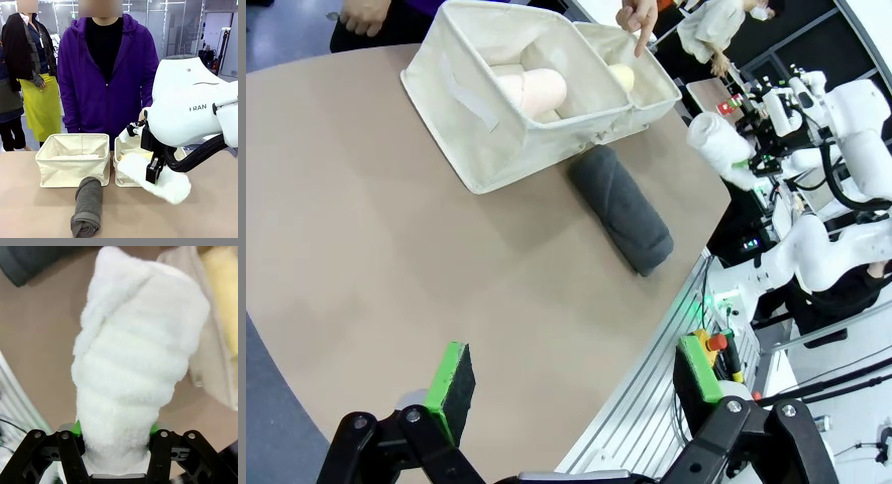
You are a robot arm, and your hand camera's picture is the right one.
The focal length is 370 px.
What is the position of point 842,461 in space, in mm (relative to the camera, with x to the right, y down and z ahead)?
(1100, 859, 985)

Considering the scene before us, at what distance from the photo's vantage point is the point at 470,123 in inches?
15.93

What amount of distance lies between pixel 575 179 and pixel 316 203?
381 mm

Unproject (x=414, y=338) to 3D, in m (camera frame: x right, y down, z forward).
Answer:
(-0.149, 0.089, 0.328)

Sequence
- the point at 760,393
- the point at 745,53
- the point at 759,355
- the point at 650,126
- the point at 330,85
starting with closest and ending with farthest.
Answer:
the point at 330,85 < the point at 650,126 < the point at 760,393 < the point at 759,355 < the point at 745,53

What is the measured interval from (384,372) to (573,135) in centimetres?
36.7

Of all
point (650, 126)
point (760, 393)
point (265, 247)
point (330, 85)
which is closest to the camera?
point (265, 247)

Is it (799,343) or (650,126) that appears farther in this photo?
(799,343)

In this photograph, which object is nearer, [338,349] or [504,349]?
[338,349]

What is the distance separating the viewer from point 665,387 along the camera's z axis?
762mm

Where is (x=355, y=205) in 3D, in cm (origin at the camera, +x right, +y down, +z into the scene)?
(-22.4, -4.4, 33.6)

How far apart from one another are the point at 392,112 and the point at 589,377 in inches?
16.69

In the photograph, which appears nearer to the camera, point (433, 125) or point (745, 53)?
point (433, 125)

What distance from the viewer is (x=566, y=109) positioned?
0.62 m

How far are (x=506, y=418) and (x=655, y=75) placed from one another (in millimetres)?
796

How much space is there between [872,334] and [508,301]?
2856mm

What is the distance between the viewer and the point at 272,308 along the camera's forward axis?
24.5 cm

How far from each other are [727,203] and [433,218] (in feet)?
3.03

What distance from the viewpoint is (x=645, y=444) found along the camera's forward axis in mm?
655

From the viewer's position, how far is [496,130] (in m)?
0.39

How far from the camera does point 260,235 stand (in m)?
0.26

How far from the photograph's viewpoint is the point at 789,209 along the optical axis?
226.9cm

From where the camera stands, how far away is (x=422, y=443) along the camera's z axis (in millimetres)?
82
